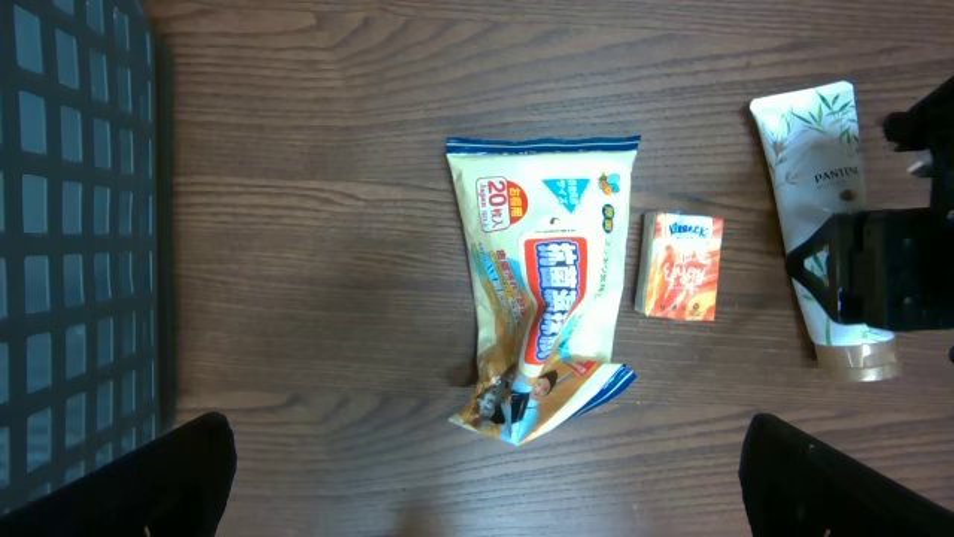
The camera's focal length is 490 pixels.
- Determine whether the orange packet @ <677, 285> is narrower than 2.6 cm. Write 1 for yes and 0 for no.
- 0
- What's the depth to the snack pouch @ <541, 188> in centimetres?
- 32.8 cm from the camera.
